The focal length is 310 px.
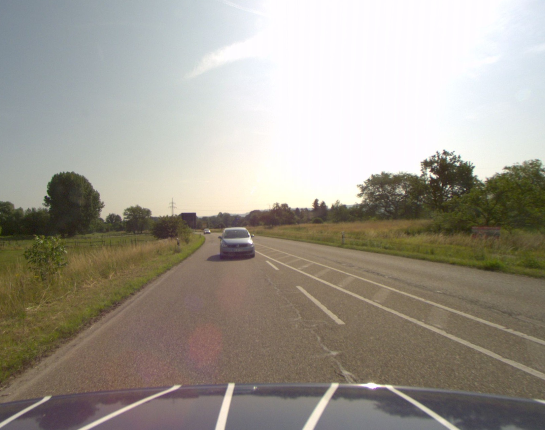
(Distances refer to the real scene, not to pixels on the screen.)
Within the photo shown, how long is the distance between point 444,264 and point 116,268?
12395 millimetres

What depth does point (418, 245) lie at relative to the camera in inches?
664

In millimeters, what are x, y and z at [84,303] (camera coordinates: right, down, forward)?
(-4594, 2144, 6796)

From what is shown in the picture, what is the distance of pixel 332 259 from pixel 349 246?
5.73 m

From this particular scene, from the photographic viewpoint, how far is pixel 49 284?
729cm

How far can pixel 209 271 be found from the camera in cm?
1160

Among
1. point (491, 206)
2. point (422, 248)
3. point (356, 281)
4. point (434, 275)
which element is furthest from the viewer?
point (491, 206)

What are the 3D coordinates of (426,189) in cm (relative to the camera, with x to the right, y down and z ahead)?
(1784, -292, 3969)

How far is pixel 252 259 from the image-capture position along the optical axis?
15435mm

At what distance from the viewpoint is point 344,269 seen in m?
11.4

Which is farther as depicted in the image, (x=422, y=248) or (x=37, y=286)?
(x=422, y=248)

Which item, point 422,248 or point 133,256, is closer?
point 133,256

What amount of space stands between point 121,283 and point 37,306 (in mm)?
3094

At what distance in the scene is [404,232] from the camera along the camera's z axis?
106 feet

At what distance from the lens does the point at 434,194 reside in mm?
39043

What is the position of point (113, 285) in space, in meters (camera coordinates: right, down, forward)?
(-5.09, 2.26, 9.06)

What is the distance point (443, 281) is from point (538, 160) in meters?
45.7

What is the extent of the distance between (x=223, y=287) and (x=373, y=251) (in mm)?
10640

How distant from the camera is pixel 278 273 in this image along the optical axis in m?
10.8

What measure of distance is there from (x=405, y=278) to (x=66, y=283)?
32.0 feet

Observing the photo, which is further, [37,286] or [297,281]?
[297,281]

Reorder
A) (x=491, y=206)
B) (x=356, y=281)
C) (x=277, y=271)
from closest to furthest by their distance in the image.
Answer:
(x=356, y=281), (x=277, y=271), (x=491, y=206)

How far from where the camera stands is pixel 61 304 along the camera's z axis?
6893 millimetres
